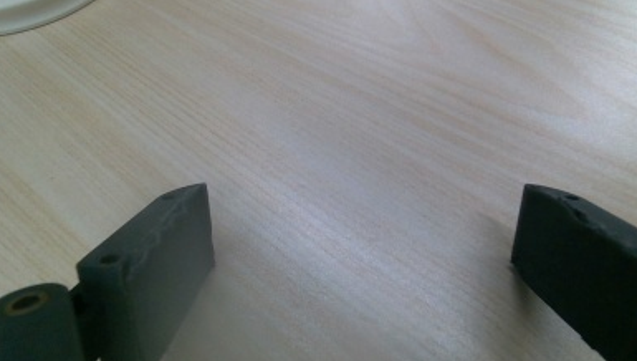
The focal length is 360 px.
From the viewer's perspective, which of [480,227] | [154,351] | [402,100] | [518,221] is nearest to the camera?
[154,351]

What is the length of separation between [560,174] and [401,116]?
5.5 cm

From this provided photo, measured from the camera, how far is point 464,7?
0.154 m

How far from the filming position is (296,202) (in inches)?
4.40

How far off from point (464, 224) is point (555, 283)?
0.110 ft

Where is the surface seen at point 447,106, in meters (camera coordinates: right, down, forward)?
(0.047, -0.027, 0.128)

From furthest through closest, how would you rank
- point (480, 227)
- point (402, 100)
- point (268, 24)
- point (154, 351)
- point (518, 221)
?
point (268, 24)
point (402, 100)
point (480, 227)
point (518, 221)
point (154, 351)

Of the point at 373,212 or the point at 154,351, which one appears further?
the point at 373,212

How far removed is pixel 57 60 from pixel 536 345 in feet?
0.624

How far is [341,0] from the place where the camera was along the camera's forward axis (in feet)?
0.515

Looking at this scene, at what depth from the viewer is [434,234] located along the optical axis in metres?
0.106

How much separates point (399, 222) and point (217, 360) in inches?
2.44

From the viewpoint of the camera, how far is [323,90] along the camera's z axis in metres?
0.133

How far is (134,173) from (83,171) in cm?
1.7

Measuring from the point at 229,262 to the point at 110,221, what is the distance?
4.0 centimetres

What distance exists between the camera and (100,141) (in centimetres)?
12.5

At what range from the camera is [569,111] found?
0.412 feet

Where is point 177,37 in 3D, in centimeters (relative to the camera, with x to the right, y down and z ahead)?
(-5.7, -5.8, 14.8)

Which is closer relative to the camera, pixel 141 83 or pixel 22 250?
pixel 22 250

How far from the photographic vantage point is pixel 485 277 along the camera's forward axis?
0.099 m

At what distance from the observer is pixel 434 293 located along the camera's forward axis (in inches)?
3.83

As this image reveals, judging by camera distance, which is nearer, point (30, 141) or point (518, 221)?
point (518, 221)

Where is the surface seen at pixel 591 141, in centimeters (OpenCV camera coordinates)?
(9.4, -1.3, 12.0)
